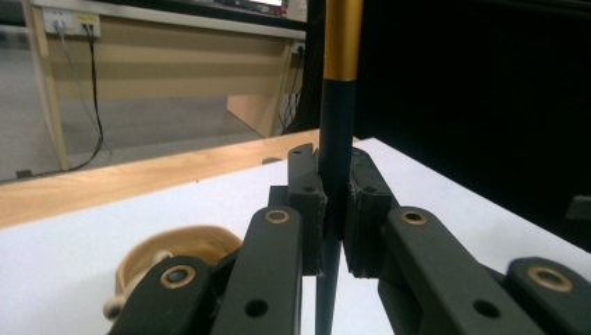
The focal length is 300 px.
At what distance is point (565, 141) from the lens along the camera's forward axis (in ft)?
2.795

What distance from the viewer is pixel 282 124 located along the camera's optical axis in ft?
6.682

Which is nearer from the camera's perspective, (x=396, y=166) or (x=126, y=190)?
(x=126, y=190)

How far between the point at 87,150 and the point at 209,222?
1.612m

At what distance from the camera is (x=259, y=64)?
176.5 centimetres

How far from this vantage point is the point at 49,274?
0.769 feet

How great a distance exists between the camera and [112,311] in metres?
0.118

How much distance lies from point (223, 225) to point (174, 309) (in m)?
0.279

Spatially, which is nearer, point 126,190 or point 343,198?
point 343,198

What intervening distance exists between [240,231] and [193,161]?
0.180m

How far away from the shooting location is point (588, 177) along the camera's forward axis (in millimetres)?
819

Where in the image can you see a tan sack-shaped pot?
(167, 251)

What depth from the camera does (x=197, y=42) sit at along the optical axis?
1473 millimetres

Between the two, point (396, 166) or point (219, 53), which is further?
point (219, 53)

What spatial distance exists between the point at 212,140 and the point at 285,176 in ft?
5.248

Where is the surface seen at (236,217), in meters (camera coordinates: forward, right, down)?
(0.338, -0.066, 0.055)

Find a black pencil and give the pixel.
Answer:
[338,117]

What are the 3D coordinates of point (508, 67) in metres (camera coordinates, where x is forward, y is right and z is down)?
(0.939, 0.666, -0.313)

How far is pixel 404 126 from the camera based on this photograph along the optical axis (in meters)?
1.201
